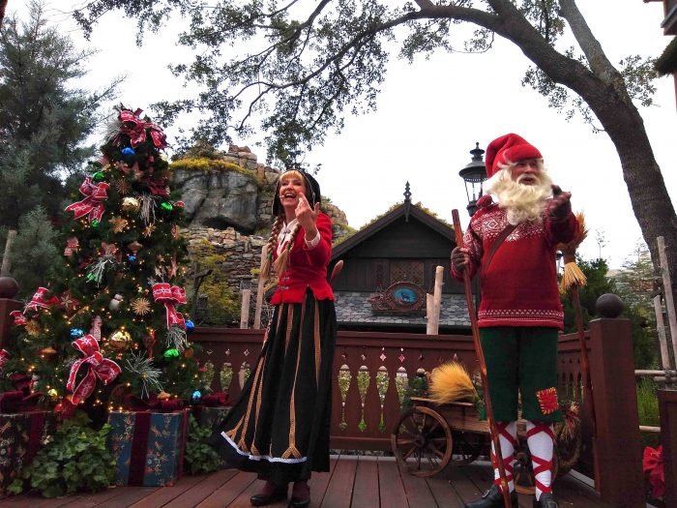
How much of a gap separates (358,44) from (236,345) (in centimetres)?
747

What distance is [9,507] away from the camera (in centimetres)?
245

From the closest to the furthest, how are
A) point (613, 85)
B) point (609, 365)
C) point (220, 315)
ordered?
point (609, 365), point (613, 85), point (220, 315)

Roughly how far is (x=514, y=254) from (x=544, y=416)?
781mm

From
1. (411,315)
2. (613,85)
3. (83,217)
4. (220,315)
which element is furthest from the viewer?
(220,315)

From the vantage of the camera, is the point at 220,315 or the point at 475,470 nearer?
the point at 475,470

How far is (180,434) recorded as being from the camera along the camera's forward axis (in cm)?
306

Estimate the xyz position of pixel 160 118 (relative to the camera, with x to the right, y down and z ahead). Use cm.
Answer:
(-305, -231, 853)

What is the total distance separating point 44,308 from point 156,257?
77 centimetres

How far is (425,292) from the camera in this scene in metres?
13.7

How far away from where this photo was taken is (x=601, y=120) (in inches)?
283

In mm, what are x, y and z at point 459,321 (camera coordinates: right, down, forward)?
(3213, 1792, 13219)

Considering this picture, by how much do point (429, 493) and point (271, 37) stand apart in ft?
29.7

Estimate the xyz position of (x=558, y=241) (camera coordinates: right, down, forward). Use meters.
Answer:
(1.09, -0.06, 2.47)

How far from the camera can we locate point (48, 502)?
256 centimetres

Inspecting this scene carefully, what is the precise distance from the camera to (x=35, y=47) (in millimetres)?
10047

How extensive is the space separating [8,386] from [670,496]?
3821mm

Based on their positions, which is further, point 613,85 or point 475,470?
point 613,85

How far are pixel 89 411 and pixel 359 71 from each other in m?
8.73

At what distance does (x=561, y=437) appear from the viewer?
3.04m

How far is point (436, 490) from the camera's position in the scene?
10.1 ft

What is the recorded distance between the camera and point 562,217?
2348 mm

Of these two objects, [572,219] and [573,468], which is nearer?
[572,219]
